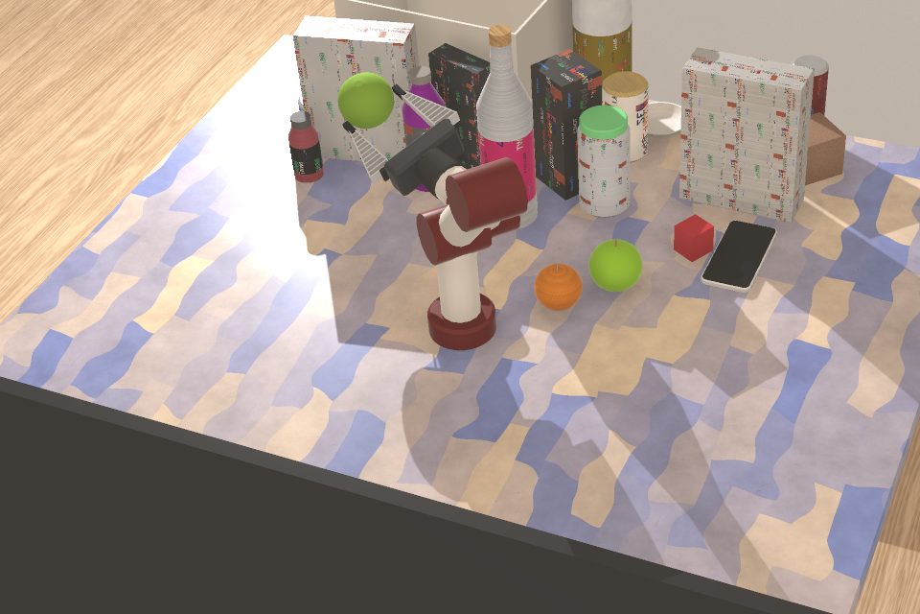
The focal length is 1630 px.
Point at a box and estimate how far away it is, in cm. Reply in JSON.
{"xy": [560, 116], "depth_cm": 225.9}
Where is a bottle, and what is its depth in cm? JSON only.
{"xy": [305, 149], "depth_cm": 238.6}
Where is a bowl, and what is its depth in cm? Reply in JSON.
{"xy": [663, 119], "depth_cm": 248.1}
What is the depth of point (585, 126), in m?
2.224
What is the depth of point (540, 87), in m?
2.272
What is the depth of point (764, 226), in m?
2.253
